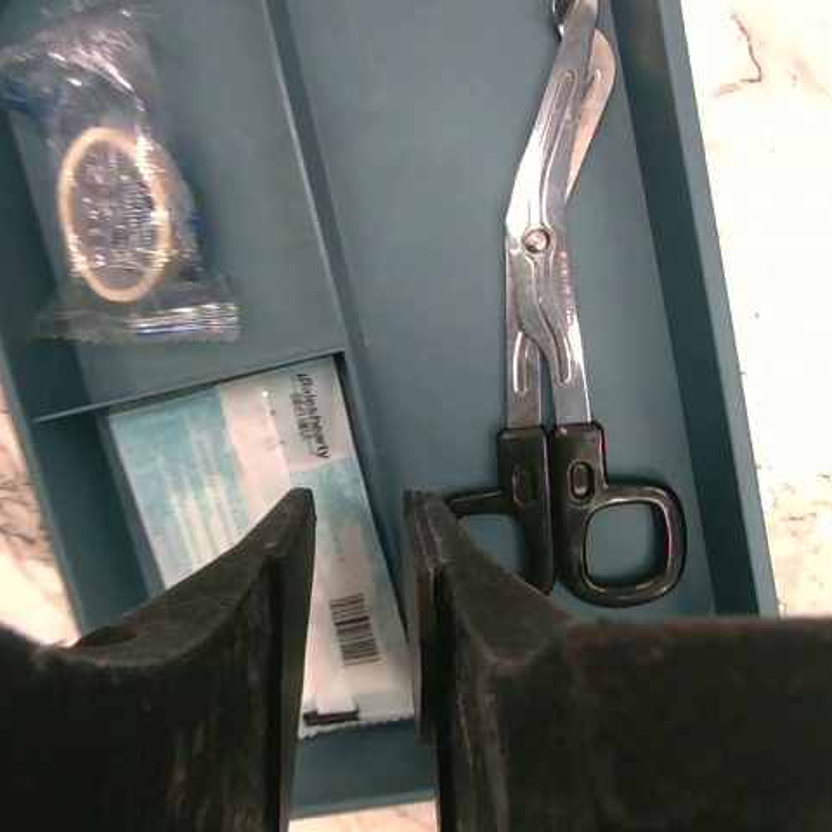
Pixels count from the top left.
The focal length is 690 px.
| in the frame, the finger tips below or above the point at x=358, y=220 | below |
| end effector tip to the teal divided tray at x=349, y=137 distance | 9 cm |
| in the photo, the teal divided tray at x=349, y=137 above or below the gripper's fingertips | above |
